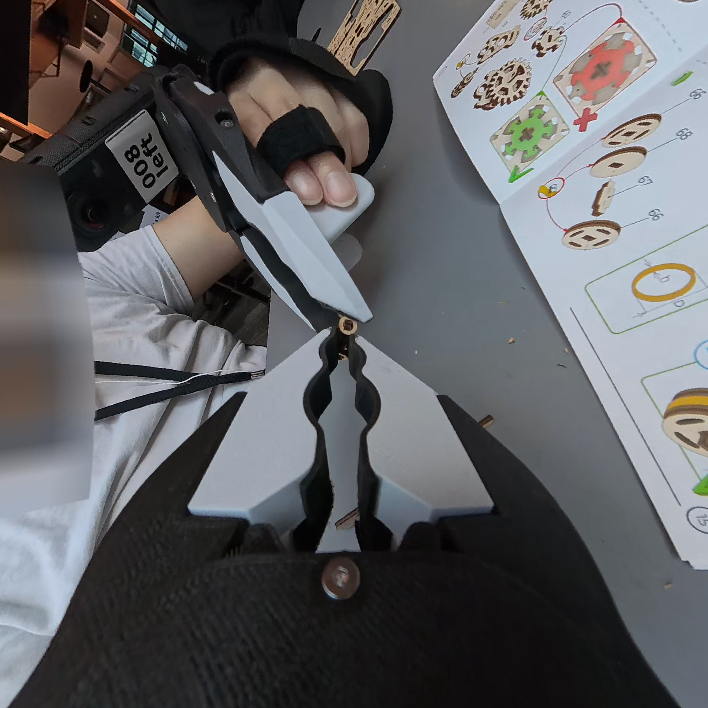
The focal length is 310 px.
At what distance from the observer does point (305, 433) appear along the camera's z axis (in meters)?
0.081

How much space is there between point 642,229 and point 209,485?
0.513ft

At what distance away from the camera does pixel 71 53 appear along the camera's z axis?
4.259 meters

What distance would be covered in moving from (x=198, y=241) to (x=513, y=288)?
402mm

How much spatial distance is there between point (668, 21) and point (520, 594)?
193 millimetres

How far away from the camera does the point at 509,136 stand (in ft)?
0.500

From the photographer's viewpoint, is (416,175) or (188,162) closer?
(188,162)

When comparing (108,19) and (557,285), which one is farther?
(108,19)

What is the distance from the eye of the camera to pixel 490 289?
0.152 metres

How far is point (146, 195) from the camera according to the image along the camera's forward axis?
18.5cm

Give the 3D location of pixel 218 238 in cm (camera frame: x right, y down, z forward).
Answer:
(-18.4, -15.5, 42.0)

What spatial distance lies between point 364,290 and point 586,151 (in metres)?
0.135

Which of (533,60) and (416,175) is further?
(416,175)

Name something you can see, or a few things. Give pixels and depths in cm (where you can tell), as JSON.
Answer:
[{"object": "cut-out wooden sheet", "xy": [360, 27], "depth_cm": 37.2}, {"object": "ring", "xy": [347, 325]}, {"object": "small wooden peg", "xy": [341, 352]}, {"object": "open instruction booklet", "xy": [619, 189], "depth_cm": 12.0}]

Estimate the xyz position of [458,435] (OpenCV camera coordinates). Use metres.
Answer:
(0.027, 0.021, 0.081)

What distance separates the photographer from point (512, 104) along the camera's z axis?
153 millimetres

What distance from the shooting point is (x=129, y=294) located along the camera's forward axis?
1.311 ft

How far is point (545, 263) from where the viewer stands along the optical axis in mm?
132
